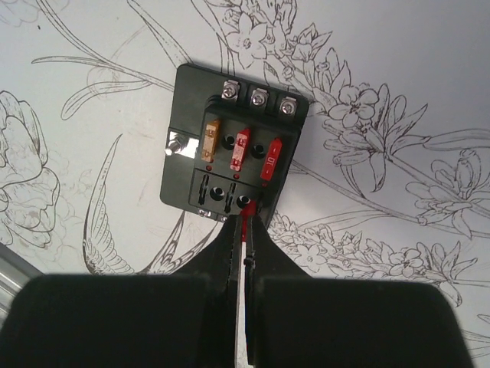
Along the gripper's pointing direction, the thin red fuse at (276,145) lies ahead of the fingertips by 2.5 centimeters.
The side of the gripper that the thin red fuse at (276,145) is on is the right.
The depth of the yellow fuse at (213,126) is 14.4 centimeters.
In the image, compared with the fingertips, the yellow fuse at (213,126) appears higher.
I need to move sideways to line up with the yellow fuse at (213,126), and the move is 1.1 centimeters left.
